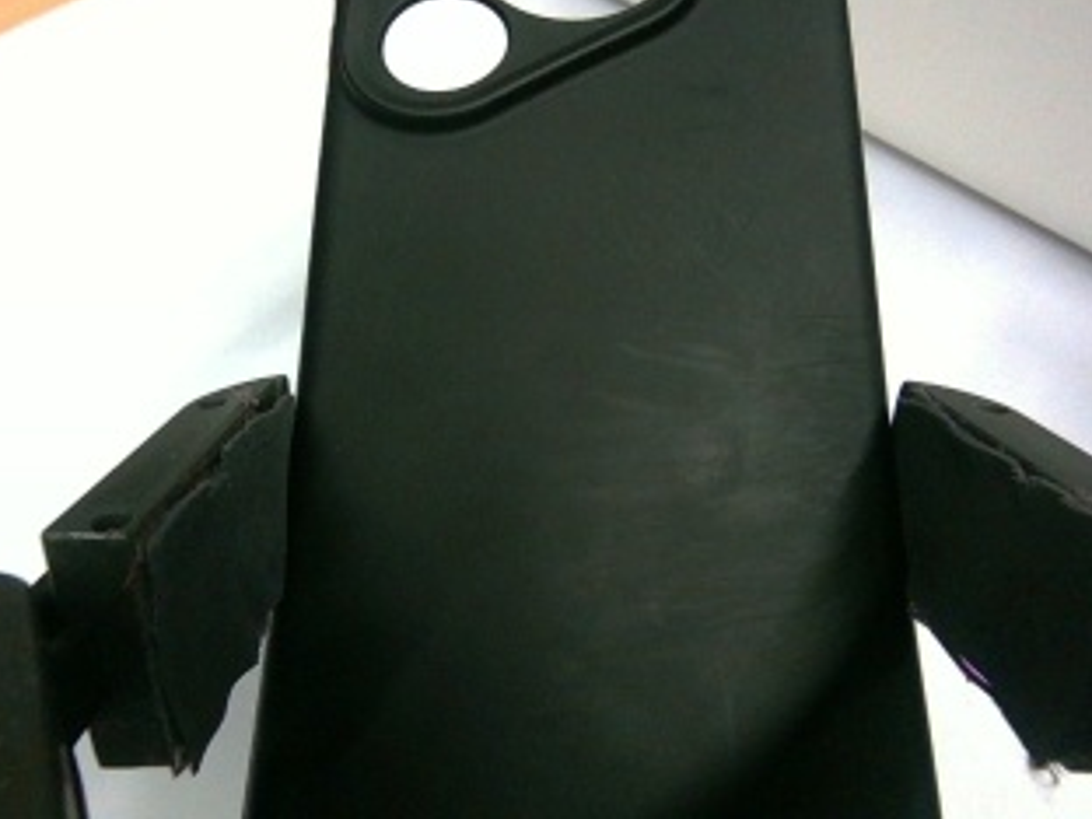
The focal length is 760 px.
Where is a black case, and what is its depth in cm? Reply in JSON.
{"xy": [593, 635], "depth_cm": 7.9}
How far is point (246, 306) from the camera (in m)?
0.21
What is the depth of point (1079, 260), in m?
0.22
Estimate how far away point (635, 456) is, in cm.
8.3
